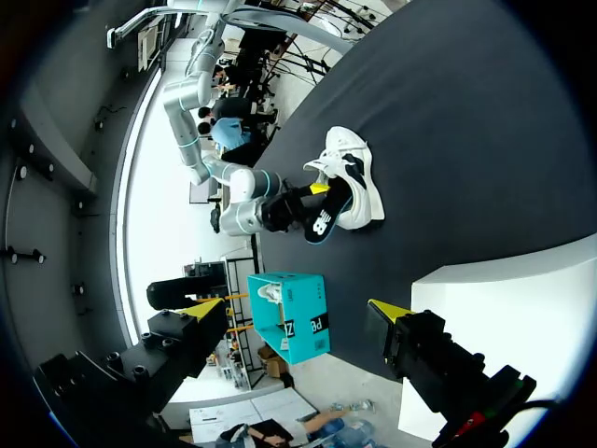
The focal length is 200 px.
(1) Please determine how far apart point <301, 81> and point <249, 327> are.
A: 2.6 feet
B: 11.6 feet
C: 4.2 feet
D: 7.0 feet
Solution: B
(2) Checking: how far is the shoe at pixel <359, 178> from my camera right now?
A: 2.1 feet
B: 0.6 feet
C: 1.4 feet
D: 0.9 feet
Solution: C
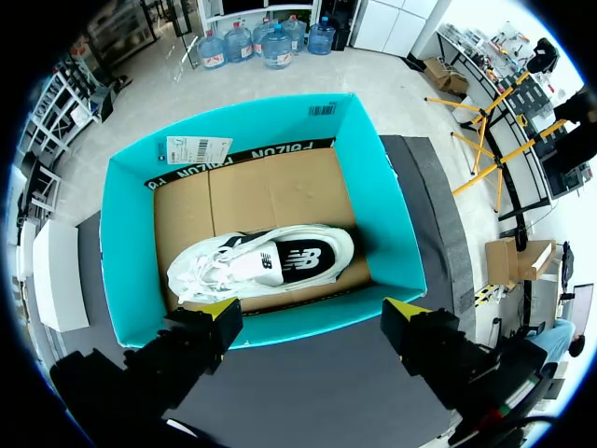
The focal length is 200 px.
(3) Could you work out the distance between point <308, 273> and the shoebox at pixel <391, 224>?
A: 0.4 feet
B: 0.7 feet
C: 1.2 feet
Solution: A
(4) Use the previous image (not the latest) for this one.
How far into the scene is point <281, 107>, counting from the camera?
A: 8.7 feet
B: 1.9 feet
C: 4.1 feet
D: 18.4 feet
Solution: A
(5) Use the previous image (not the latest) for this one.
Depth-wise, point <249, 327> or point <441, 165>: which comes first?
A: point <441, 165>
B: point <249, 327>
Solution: A
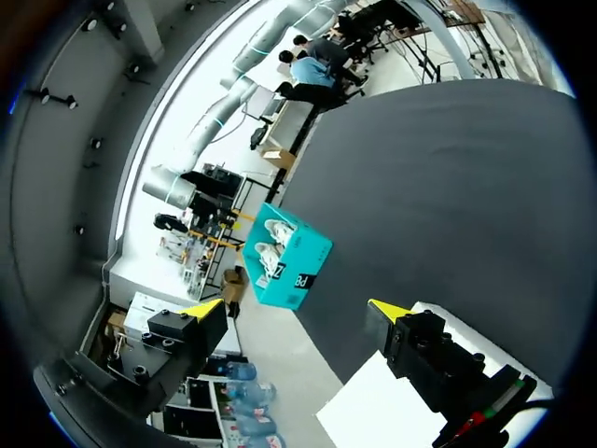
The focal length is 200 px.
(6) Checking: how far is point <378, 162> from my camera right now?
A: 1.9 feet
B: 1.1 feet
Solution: A
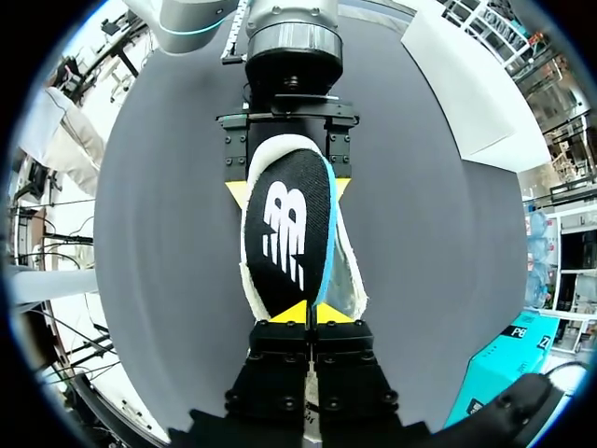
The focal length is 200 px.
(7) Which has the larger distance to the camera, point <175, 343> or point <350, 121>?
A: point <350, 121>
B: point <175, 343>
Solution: B
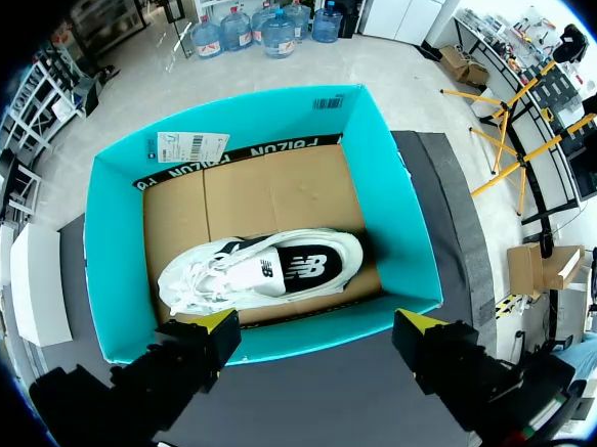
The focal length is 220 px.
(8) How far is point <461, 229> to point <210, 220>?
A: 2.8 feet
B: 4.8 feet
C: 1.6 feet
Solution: C
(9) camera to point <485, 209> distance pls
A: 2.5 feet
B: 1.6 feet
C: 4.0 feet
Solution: C
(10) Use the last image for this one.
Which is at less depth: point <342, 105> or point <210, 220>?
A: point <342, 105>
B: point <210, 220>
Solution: A
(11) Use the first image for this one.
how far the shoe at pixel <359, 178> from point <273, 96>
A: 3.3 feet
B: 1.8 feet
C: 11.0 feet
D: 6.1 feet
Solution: C
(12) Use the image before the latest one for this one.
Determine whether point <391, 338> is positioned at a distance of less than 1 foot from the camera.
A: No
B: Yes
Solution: B
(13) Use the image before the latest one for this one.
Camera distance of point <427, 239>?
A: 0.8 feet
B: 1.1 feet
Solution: A
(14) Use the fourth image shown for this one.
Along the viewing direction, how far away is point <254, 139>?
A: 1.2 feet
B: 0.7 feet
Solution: B
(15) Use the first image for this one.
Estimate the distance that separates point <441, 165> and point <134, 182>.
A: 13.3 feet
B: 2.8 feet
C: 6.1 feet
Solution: A
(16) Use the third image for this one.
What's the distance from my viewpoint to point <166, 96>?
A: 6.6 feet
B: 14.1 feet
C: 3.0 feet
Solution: A
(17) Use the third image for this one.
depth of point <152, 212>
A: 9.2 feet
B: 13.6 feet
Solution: A
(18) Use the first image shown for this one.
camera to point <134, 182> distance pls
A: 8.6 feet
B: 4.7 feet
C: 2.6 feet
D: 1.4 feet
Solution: A
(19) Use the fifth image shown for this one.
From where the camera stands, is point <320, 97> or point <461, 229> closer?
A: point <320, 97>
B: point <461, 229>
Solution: A
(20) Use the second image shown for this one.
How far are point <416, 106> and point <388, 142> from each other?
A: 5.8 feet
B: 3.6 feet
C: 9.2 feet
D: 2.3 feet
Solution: A
